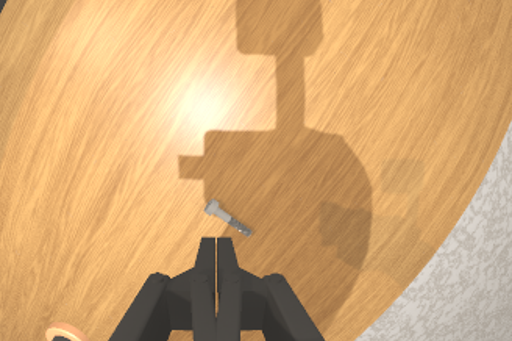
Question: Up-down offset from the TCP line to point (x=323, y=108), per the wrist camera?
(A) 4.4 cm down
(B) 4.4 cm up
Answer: (B)

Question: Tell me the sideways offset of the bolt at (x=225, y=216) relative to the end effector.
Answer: 0.9 cm to the right

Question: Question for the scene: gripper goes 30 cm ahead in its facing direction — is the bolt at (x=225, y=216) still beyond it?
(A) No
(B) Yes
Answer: (A)

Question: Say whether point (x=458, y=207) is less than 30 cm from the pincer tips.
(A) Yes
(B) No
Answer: (B)

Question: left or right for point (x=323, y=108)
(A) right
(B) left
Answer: (A)

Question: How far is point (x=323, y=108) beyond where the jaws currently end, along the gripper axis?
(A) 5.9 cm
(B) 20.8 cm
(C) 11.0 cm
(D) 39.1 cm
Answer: (B)

